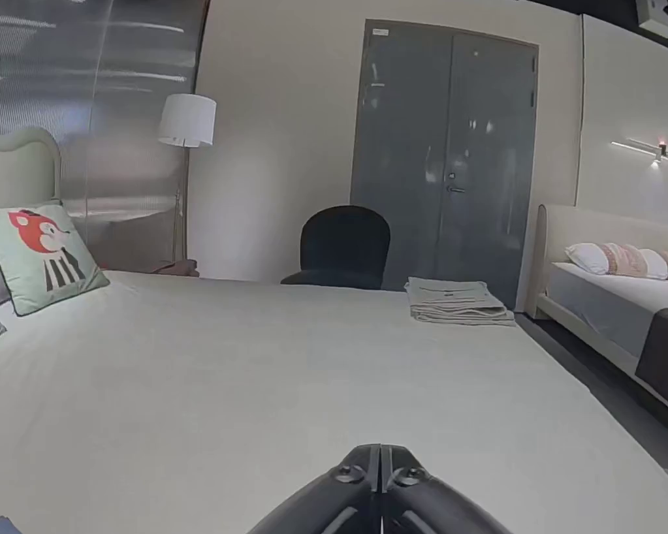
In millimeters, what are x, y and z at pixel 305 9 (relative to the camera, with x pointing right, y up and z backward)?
(-300, 2090, -2577)

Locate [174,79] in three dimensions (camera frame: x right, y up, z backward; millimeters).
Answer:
(-1251, 1416, -2466)

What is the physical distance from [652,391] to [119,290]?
7.187 ft

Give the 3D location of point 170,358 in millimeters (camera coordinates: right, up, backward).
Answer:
(-340, -180, -705)

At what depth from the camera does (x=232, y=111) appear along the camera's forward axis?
275.7 centimetres

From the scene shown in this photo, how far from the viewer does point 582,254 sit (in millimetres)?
2253

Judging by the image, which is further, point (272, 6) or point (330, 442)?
point (272, 6)

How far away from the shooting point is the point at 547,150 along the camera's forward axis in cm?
257.5

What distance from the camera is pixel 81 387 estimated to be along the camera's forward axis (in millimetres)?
553

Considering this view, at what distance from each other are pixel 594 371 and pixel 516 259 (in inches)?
49.62

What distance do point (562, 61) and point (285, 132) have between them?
2.385 meters

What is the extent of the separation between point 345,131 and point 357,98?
0.901 feet

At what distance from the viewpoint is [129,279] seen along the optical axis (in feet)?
4.312

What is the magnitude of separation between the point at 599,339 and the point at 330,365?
177.7 centimetres

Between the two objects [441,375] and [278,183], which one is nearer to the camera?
[441,375]

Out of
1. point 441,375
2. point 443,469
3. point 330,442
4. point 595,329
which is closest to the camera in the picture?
point 443,469

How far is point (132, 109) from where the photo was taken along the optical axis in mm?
2063

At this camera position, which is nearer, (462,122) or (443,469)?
(443,469)

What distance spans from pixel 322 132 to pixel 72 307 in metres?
2.216

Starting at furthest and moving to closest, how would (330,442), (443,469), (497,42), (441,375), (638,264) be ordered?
1. (497,42)
2. (638,264)
3. (441,375)
4. (330,442)
5. (443,469)

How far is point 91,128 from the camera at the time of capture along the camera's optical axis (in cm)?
172.1

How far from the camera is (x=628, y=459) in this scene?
0.376m

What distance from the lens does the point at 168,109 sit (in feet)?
6.754
